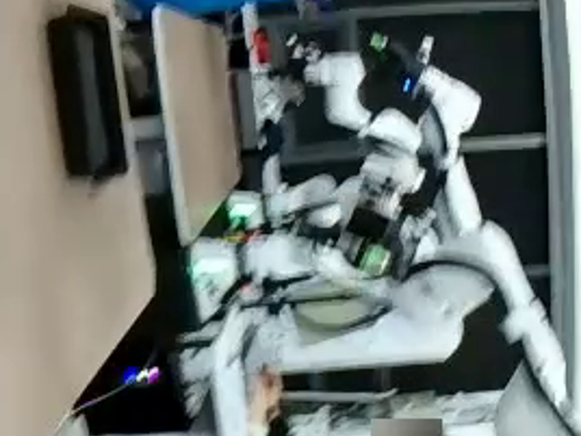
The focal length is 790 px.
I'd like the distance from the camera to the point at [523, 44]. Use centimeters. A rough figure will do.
About 476 centimeters from the camera.

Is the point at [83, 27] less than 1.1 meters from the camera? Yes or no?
Yes.

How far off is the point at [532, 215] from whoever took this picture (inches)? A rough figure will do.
About 197 inches from the camera.

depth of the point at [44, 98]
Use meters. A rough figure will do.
Roughly 0.73 meters.

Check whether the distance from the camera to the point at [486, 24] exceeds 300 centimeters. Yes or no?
Yes.

